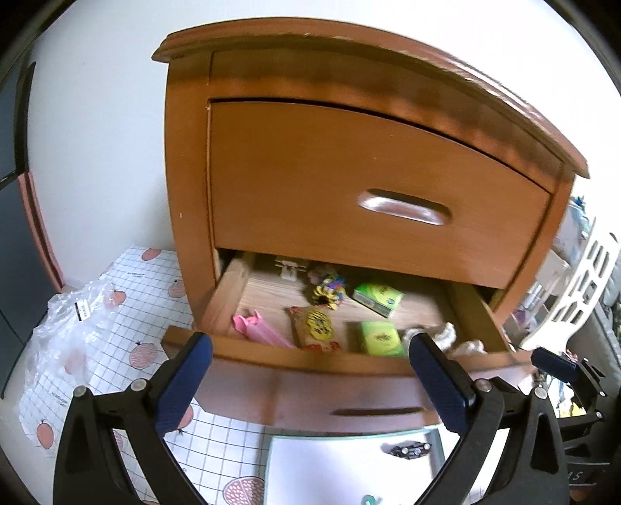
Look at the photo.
Give a pixel on a wooden nightstand, and its distance along the optical axis in mm.
(349,163), 185 mm

So is the point at (290,446) further from the camera than 150 mm, would you say? True or false?
true

How far back from the lens is the point at (356,299) in mm? Roughly is fine. Leave out the unit.
346

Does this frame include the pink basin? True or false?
false

